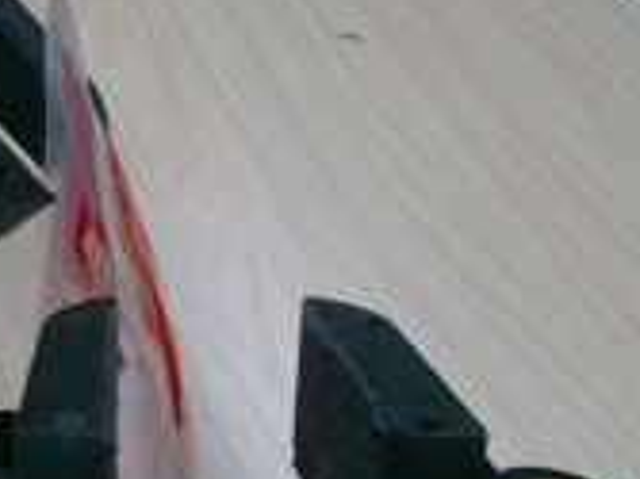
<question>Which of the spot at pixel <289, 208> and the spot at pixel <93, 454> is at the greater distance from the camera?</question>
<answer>It would be the spot at pixel <289, 208>.</answer>
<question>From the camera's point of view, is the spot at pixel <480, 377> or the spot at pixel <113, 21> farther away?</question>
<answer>The spot at pixel <113, 21> is deeper.</answer>
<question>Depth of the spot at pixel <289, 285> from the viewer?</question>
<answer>I'd say 37.5 centimeters.</answer>
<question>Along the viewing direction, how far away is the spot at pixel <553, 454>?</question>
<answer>I'd estimate 36.0 centimeters.</answer>
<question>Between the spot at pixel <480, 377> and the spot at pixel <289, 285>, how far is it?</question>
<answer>Estimated: 9.0 centimeters.</answer>
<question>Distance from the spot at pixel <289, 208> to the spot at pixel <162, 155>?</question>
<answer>They're about 6.6 centimeters apart.</answer>
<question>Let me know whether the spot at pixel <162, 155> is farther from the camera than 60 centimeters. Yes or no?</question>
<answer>No</answer>
